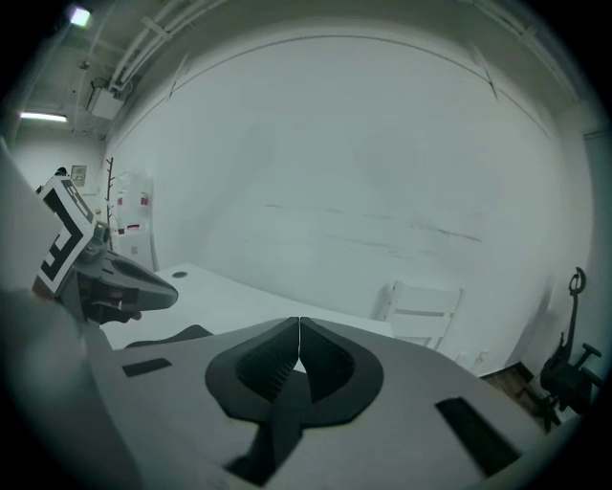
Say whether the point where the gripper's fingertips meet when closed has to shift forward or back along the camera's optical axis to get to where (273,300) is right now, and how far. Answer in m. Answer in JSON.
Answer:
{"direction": "forward", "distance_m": 0.338}

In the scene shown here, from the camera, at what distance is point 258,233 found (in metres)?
0.616

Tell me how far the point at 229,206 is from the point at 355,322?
691 mm

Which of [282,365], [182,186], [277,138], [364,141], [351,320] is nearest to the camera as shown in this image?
[282,365]

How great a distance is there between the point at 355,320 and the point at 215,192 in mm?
806

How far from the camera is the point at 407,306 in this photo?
46.8cm

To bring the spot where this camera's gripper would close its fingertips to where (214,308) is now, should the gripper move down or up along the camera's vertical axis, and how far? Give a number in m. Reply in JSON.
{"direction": "down", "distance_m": 0.129}

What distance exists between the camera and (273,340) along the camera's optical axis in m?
0.077

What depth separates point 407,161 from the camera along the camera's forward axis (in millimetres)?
441

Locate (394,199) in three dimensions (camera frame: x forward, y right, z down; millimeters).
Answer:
(480, 335, -171)

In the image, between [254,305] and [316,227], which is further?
[316,227]

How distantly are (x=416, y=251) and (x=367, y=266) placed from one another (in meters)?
0.209

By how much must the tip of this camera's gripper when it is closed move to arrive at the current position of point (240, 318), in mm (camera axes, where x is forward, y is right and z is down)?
(233, -165, 141)

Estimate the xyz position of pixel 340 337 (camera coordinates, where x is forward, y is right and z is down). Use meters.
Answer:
(0.076, 0.021, 0.055)

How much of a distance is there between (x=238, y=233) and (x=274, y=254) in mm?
205

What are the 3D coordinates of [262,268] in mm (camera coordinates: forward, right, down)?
(638, -196, 107)

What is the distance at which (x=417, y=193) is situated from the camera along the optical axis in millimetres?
455

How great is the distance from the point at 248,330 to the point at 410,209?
0.616 meters

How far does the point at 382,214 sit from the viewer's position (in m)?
0.499

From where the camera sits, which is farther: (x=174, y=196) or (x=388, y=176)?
(x=174, y=196)

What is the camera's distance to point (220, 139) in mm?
581

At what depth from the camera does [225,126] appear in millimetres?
565

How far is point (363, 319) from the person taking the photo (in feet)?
1.277

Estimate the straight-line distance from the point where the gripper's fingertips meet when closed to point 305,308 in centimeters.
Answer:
34.6

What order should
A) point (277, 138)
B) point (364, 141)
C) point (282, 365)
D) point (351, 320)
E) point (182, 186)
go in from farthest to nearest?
point (182, 186), point (277, 138), point (364, 141), point (351, 320), point (282, 365)

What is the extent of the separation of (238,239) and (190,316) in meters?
0.406

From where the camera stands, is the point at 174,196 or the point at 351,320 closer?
the point at 351,320
